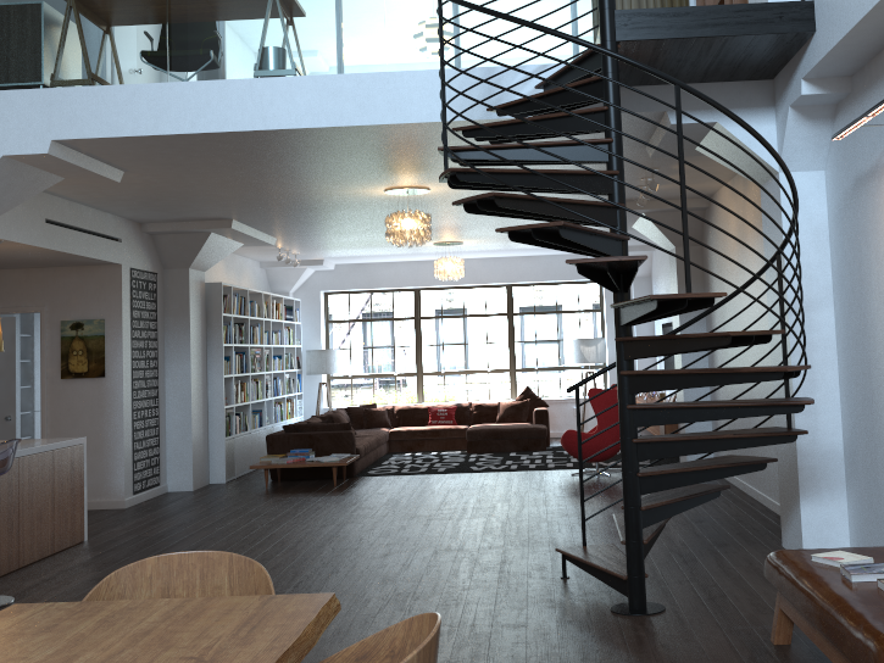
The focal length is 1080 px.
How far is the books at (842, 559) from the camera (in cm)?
476.3
